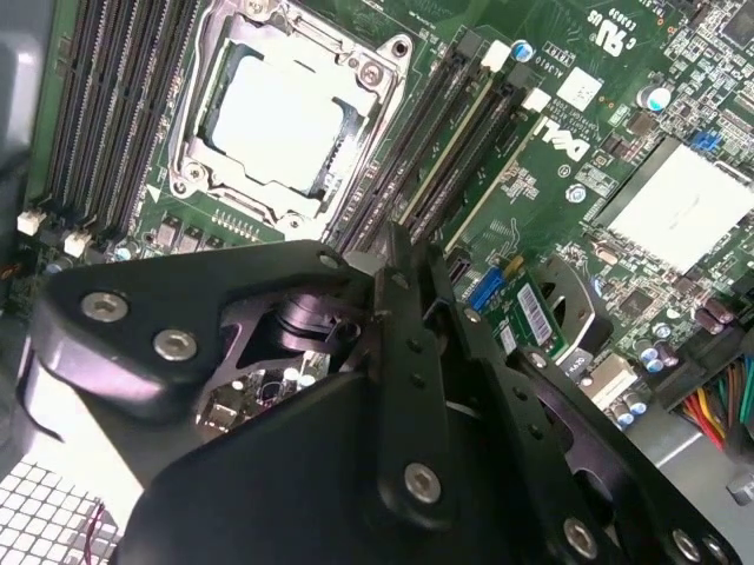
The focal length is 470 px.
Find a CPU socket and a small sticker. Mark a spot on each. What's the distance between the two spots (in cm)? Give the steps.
CPU socket: pixel (286, 111), depth: about 17.9 cm
Small sticker: pixel (580, 88), depth: about 17.6 cm
Gap in the image plane: about 11.2 cm
Depth gap = 17.9 - 17.6 = 0.3 cm
Total distance = sqrt(gap in the image plane^2 + depth gap^2) = sqrt(11.2^2 + 0.3^2) = 11.2 cm
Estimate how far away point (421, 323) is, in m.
0.109
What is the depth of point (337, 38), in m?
0.168
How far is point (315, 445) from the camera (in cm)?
7.1
